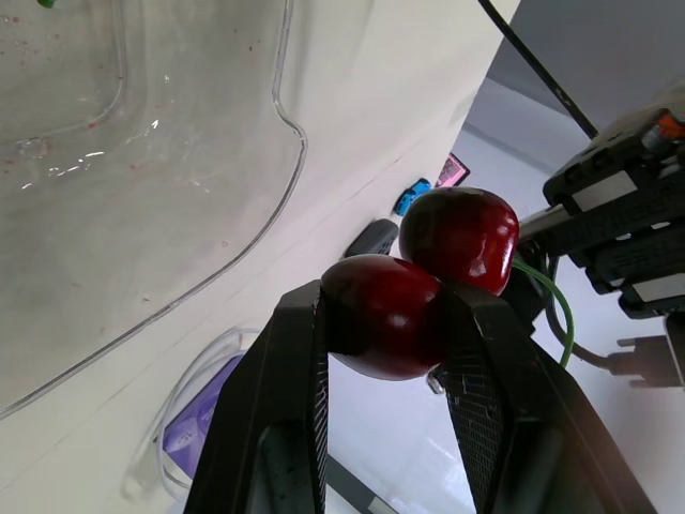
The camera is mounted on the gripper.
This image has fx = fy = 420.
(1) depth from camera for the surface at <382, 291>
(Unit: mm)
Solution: Around 86 mm.
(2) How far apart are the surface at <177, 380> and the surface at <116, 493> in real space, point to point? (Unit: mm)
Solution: Around 122 mm.
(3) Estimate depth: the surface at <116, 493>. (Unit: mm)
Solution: Around 370 mm.
